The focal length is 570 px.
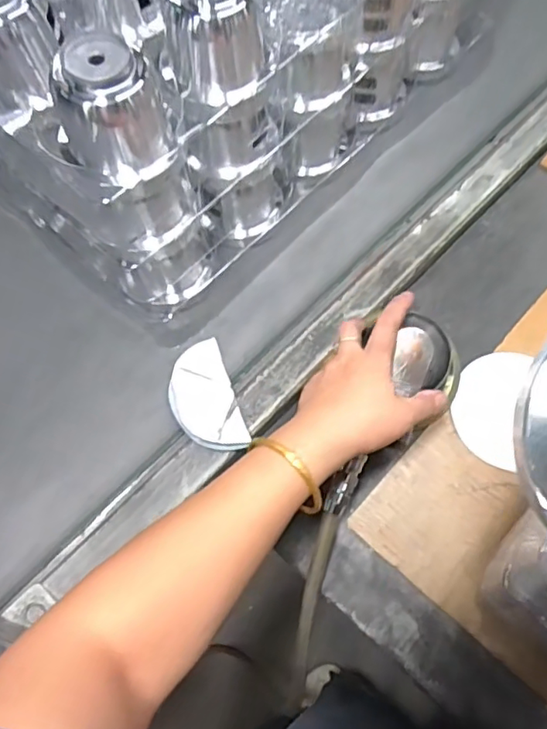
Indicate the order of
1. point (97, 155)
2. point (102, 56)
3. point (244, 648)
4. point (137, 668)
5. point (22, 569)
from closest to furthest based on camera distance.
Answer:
point (137, 668), point (102, 56), point (97, 155), point (22, 569), point (244, 648)

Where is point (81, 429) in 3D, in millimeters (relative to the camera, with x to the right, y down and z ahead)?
(-176, 60, 528)

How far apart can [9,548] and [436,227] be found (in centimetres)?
51.6

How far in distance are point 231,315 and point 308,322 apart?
0.077m

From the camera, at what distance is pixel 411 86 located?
26.69 inches

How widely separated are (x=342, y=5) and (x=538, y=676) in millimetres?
621

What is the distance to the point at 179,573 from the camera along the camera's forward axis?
0.311 metres

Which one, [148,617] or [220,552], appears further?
[220,552]

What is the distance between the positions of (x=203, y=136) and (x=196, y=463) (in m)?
0.285

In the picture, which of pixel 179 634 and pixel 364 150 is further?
pixel 364 150

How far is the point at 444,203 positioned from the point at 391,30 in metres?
0.178

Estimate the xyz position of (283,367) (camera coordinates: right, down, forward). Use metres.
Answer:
(0.010, 0.004, 0.541)

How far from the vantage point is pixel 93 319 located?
0.578 metres

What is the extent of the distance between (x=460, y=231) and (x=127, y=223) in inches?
13.69

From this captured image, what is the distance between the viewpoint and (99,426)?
1.728 feet

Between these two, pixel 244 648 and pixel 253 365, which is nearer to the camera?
pixel 253 365

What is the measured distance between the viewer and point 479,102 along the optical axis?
68.4 centimetres

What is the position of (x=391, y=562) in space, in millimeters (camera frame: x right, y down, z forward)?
(102, 170, 473)

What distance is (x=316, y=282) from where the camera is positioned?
1.915 ft

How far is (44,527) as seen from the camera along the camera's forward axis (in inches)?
19.60

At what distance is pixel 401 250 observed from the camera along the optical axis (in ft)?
1.947

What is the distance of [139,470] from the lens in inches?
20.11

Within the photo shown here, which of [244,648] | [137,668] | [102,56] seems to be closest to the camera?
[137,668]
